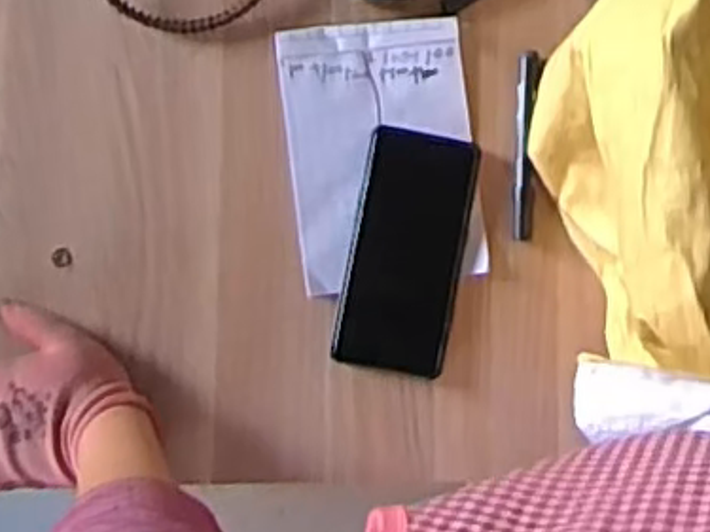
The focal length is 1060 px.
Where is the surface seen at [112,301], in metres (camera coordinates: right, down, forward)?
(-0.164, 0.024, 0.729)

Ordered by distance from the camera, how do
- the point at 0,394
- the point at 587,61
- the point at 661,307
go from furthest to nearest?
the point at 0,394, the point at 587,61, the point at 661,307

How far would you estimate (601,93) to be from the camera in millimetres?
592

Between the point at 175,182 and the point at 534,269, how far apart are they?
256 mm

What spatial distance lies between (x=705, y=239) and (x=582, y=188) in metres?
0.184

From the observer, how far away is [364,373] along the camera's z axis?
0.725 meters

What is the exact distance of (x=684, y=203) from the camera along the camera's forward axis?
0.535 meters

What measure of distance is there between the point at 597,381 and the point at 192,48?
14.39 inches

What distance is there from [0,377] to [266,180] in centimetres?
21.3

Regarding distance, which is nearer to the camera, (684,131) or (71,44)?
(684,131)

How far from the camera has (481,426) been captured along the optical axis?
0.730 m

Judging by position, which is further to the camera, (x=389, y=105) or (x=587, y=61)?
(x=389, y=105)

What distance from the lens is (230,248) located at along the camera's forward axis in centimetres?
73.3

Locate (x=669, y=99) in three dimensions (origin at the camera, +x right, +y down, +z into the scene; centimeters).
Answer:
(16.2, -8.6, 54.2)

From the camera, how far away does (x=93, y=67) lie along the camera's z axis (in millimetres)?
736

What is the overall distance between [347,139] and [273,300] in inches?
4.79

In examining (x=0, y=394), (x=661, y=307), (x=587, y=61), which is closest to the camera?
(x=661, y=307)

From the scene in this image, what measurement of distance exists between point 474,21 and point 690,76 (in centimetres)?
23.9

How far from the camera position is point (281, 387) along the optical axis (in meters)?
0.724

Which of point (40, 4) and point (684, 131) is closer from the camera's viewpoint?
point (684, 131)

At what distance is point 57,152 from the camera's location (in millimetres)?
737

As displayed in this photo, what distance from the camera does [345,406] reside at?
0.723 m

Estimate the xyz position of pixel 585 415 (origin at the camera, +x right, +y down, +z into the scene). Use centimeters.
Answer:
(12.3, 8.0, 56.4)
